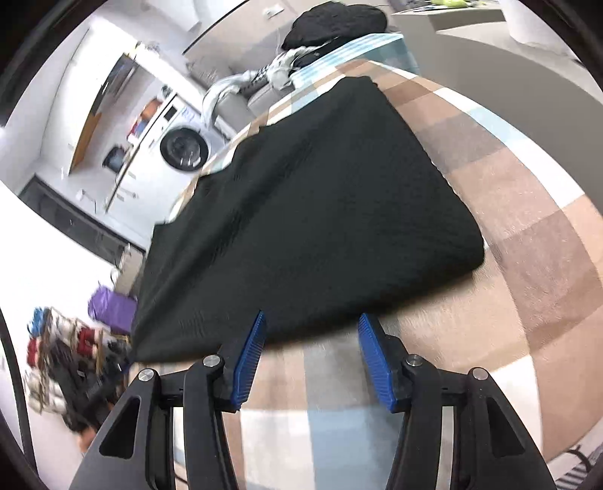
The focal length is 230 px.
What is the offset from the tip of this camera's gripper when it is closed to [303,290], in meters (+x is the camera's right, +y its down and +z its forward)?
(-0.006, -0.015, 0.034)

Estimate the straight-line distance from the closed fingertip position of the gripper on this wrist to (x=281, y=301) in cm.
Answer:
4.7

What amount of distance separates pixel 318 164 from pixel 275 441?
245 mm

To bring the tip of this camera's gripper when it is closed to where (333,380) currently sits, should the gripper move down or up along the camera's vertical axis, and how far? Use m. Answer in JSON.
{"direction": "down", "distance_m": 0.040}

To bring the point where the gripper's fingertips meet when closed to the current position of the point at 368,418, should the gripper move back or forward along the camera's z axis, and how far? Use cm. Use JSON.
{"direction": "back", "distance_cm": 2.2}

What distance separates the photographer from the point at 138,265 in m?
1.48

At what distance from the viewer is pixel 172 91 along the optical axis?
4.868 feet

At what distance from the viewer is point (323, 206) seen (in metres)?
0.18

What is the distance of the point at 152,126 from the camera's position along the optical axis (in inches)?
65.94

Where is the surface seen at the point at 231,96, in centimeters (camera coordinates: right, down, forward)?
(-61.6, -128.6, 142.0)

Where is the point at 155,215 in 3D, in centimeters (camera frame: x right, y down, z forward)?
(-217.5, -61.8, 268.7)

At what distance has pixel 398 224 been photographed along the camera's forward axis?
137 millimetres

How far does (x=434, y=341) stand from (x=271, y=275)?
131 mm

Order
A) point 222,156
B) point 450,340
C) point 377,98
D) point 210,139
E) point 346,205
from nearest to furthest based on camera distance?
point 450,340 < point 346,205 < point 377,98 < point 222,156 < point 210,139

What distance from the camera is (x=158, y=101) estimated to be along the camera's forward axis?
1638mm

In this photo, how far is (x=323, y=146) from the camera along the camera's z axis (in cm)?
22.6

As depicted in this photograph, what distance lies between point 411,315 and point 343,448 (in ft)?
0.30

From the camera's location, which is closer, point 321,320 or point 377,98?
point 321,320

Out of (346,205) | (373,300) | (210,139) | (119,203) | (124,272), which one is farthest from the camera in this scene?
(119,203)

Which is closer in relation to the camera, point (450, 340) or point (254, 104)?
point (450, 340)

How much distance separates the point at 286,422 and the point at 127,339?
1.98 meters

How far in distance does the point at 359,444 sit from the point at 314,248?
139mm

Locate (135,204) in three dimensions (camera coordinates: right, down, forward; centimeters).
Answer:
(-243.8, -77.1, 248.7)

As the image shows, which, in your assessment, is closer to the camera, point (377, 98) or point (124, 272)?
point (377, 98)

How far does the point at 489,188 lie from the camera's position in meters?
0.12

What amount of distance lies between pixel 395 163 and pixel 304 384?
6.80 inches

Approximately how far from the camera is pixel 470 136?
14.1 centimetres
